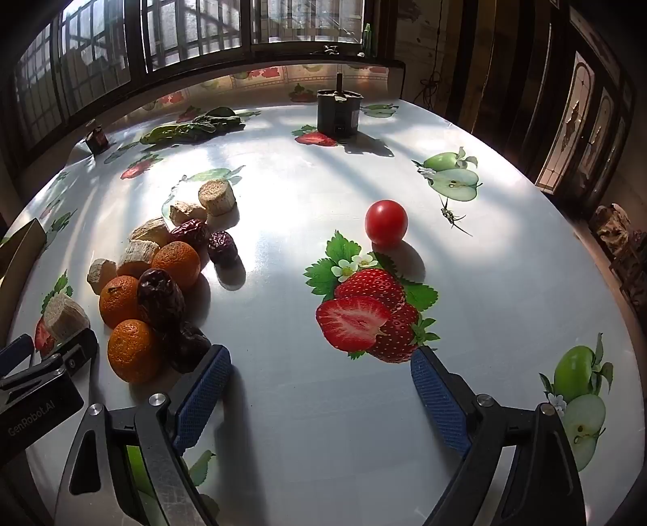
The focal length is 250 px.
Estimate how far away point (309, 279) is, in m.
0.145
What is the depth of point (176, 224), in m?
0.161
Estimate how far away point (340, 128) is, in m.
0.277
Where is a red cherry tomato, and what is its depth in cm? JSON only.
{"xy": [387, 221], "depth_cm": 14.0}
